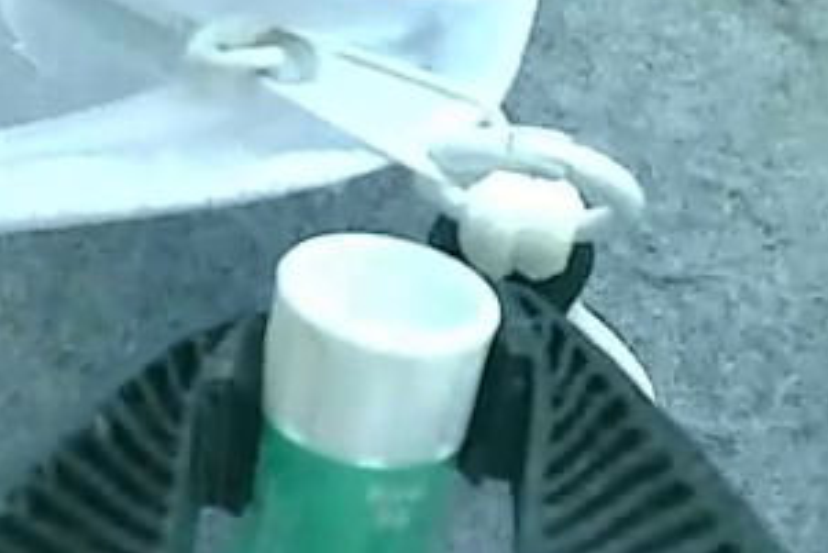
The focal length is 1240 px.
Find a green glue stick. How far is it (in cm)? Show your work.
Pixel: (378, 326)
Endpoints: (258, 490), (441, 525)
Span in the image = √((441 − 258)² + (525 − 490)²) = 186 px
Real span ≈ 1.8 cm
Distance = focal length × real span / span in the image = 1240 × 1.8 / 186 = 12.0 cm
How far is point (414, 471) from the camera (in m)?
0.118
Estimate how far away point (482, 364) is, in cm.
12.0
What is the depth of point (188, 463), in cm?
10.5
